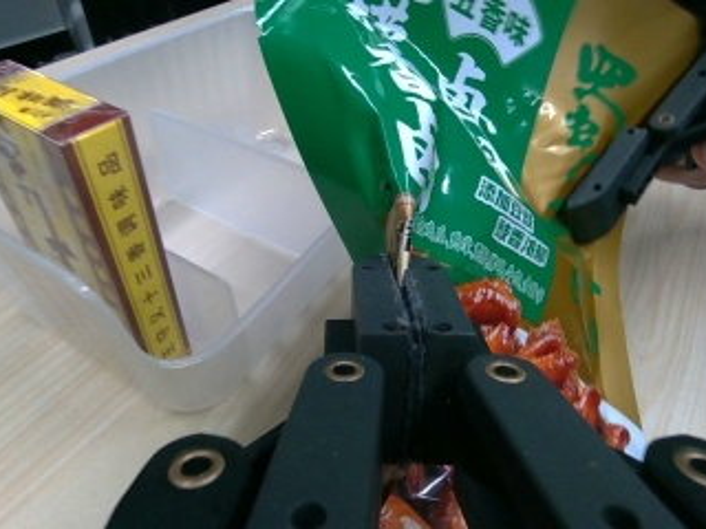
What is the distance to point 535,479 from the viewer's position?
0.169 ft

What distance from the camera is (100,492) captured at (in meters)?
0.181

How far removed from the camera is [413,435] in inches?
3.18

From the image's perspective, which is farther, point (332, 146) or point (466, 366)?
point (332, 146)

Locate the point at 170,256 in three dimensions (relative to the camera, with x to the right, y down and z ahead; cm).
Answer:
(-7.0, -0.3, 18.4)

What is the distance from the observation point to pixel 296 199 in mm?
247

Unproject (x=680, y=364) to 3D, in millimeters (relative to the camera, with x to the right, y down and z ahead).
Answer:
(166, 51, 240)

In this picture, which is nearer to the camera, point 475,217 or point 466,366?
point 466,366

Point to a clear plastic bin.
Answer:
(217, 375)

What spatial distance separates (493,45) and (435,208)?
6.6 centimetres

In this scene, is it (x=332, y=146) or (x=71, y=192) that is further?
(x=71, y=192)

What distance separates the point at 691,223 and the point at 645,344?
5.07 inches

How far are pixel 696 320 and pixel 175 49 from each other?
33.1cm

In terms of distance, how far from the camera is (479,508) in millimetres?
70

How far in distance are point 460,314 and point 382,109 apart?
0.054 metres

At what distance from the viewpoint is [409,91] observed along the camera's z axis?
4.92 inches

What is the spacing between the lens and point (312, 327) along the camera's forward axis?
0.243 meters

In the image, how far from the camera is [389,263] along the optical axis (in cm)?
10.5
